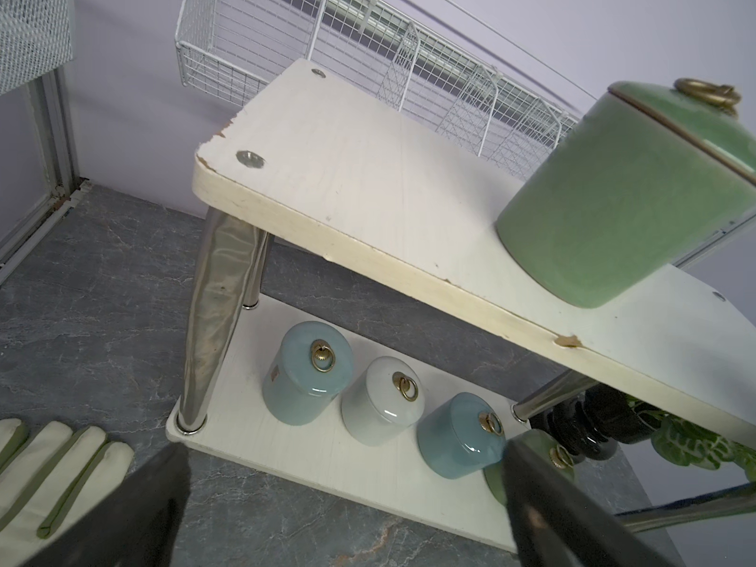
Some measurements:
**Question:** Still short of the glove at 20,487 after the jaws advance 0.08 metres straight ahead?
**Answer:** Yes.

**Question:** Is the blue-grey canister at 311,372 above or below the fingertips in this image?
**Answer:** Above.

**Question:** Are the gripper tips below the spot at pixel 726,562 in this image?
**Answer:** No.

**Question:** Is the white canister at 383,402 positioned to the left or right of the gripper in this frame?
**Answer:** right

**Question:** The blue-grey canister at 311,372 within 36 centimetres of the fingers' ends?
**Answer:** Yes.

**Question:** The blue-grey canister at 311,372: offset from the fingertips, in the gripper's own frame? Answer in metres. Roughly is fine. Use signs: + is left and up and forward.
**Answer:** 0.03, -0.13, 0.18

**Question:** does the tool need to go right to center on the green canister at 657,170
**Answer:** Yes.

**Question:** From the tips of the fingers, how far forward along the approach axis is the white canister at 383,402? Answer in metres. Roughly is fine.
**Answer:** 0.18

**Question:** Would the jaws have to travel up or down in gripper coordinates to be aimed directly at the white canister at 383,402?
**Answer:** down

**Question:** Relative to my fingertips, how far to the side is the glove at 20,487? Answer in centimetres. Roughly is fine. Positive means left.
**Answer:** 28

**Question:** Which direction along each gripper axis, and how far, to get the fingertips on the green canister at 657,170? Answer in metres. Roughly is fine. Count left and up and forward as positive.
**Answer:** -0.13, 0.07, 0.08

